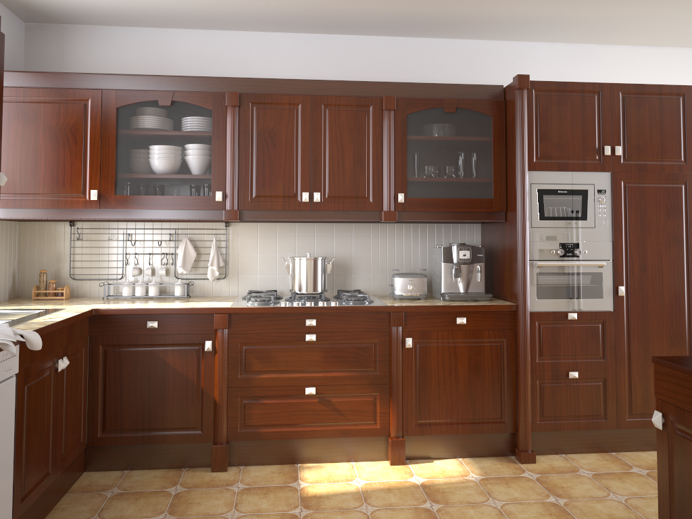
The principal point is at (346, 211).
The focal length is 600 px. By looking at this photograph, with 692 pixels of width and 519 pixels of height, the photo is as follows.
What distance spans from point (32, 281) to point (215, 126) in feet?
4.80

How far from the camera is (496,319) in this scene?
125 inches

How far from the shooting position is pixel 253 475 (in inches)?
115

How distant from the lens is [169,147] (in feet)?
10.4

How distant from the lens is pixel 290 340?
3071 mm

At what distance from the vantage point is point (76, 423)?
2799 mm

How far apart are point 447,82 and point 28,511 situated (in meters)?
3.12

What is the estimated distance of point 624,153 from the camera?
331cm

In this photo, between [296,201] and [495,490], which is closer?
[495,490]

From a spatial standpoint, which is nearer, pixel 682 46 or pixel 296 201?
pixel 296 201

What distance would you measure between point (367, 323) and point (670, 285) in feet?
5.57

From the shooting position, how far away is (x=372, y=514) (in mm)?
2508

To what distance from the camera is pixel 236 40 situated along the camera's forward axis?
12.1 ft

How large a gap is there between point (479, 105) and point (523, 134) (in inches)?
12.7

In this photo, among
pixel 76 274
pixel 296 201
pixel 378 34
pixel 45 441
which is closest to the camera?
pixel 45 441

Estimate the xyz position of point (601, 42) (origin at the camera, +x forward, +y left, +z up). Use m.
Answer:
(3.90, -1.66, 1.11)

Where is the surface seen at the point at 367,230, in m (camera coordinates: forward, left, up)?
(3.72, -0.14, -0.12)

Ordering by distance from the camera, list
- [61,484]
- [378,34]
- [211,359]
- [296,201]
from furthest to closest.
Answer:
[378,34], [296,201], [211,359], [61,484]

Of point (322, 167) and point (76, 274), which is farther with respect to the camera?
point (76, 274)

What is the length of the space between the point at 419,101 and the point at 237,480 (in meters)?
2.16

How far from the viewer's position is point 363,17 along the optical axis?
3466 mm

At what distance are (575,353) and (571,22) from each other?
6.28ft

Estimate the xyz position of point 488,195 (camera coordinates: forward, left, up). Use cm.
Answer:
(334, -80, 9)
